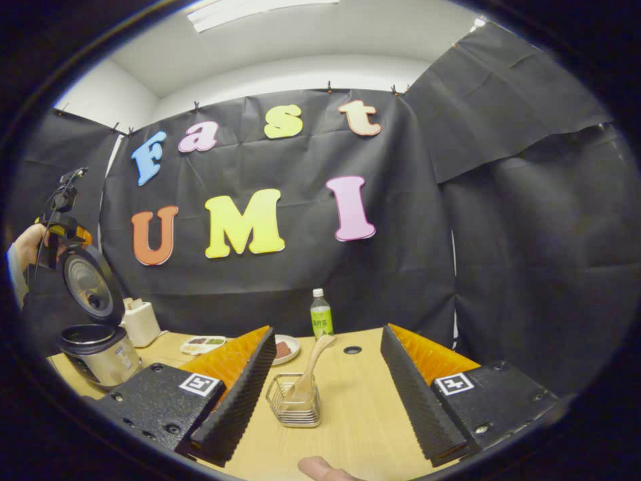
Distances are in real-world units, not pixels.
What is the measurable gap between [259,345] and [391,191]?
947 millimetres

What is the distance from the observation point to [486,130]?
520 millimetres

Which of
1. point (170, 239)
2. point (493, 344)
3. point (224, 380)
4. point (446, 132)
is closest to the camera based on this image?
point (224, 380)

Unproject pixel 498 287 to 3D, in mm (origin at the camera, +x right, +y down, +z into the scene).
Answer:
(676, 196, 604)

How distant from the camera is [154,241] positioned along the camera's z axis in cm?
83.9

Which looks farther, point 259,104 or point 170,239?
point 259,104

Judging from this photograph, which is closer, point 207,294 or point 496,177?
point 496,177

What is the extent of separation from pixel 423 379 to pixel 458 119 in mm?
1029

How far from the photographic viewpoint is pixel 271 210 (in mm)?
923

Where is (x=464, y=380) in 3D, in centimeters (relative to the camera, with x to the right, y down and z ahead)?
(5.9, 6.5, 5.6)

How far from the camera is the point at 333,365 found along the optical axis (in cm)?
48.2

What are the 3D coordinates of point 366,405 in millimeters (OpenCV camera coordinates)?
(86, 357, 296)

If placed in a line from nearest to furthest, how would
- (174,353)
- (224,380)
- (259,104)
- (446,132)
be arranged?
(224,380) < (174,353) < (446,132) < (259,104)

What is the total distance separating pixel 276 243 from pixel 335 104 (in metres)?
0.910

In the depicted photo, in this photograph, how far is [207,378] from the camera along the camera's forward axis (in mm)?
66

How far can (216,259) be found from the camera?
0.876 metres

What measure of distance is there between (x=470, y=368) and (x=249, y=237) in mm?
920

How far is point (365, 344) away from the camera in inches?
23.31

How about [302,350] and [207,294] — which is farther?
[207,294]

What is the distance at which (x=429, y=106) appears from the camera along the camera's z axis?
79.9 centimetres

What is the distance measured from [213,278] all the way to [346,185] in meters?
0.741

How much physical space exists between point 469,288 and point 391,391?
67.9 centimetres

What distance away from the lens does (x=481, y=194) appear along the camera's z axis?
66.2 cm
